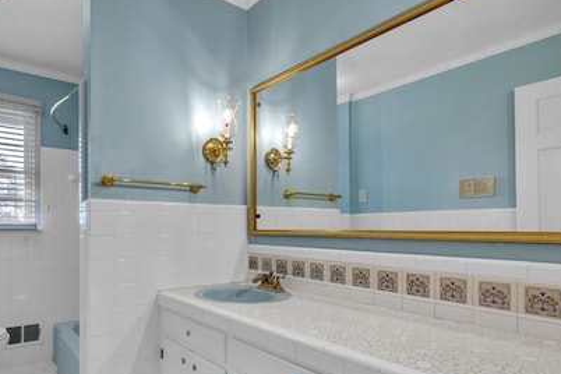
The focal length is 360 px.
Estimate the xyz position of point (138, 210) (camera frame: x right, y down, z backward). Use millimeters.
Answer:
(-686, 111, -1635)

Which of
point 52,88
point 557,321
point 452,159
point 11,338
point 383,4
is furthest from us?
point 52,88

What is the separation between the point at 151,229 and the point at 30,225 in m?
1.69

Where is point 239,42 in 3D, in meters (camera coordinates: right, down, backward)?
(-0.27, -0.83, -2.21)

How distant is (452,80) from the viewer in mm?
1411

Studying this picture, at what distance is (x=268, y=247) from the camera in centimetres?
196

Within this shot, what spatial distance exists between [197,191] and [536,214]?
1.35 m

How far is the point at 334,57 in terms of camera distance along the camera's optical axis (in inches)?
69.6

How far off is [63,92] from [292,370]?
3.03 meters

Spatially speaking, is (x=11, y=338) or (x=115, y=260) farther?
(x=11, y=338)

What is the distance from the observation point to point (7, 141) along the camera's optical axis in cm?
256

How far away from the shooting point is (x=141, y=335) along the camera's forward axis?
1.58 meters

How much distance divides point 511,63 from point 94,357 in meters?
1.89

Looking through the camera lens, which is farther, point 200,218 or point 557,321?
point 200,218

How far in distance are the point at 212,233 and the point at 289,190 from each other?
0.47m

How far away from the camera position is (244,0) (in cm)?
223

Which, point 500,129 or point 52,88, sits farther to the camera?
point 52,88

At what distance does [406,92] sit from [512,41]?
33cm

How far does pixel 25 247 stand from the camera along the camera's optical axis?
2.57 metres

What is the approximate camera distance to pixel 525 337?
1146 mm

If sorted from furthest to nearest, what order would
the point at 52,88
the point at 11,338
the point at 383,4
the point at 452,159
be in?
the point at 52,88
the point at 11,338
the point at 383,4
the point at 452,159

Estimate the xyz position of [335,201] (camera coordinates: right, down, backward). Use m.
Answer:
(0.23, 0.08, -1.71)

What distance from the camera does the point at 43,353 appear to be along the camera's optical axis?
100 inches
